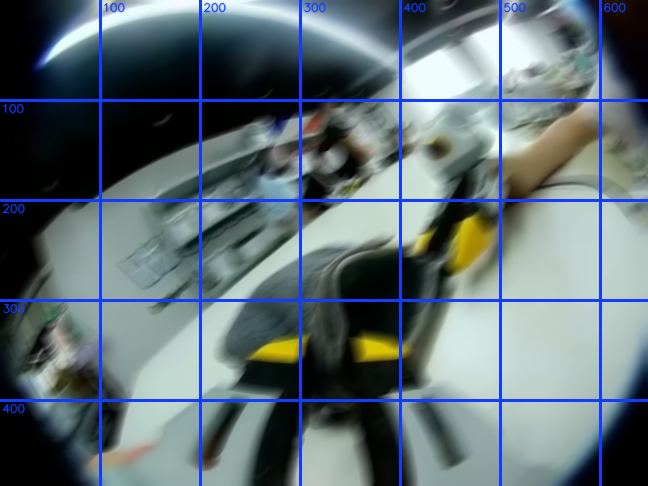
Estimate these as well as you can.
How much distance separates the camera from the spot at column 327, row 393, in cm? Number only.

9.3

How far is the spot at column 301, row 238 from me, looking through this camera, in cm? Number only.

96.2

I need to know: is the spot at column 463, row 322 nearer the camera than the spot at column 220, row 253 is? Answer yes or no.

yes

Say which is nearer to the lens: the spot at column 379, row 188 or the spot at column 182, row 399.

spot at column 182, row 399

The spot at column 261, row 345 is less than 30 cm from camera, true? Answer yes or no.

yes

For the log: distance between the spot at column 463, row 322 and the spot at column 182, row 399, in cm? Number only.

40.1

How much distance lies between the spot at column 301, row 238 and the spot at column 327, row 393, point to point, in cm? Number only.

88.3

